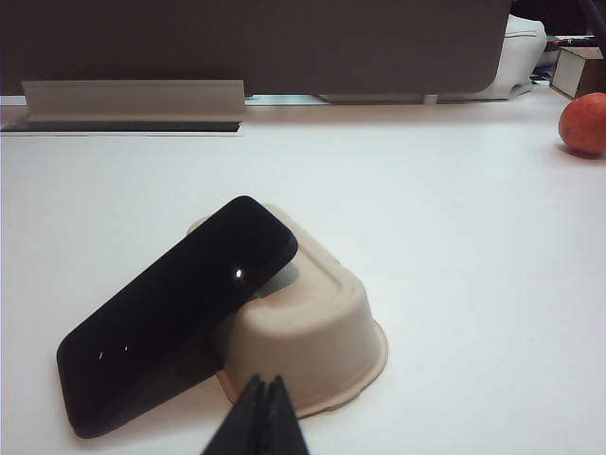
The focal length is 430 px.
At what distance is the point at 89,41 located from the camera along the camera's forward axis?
0.709 meters

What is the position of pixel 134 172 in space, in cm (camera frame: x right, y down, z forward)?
(-21.8, -6.8, 54.4)

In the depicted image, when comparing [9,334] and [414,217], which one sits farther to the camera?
[414,217]

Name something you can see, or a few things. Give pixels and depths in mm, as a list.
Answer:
- black glossy phone [170, 313]: 262 mm

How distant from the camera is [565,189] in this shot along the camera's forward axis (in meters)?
0.495

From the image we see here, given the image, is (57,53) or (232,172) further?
(57,53)

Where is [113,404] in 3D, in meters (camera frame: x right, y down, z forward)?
(-0.105, 0.096, 0.233)

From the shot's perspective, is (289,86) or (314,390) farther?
(289,86)

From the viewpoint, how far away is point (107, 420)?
0.235 meters

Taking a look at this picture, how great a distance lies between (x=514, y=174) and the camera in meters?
0.529

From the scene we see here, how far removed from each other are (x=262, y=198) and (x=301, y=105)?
1.180 ft

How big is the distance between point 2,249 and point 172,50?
45.0 centimetres

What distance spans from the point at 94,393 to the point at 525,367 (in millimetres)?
263

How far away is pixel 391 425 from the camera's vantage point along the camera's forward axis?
246 mm

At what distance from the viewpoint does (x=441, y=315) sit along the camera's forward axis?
32.2cm

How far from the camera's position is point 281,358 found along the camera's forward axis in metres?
0.243

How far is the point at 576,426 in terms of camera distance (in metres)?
0.244

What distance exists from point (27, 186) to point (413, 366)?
48.2 cm
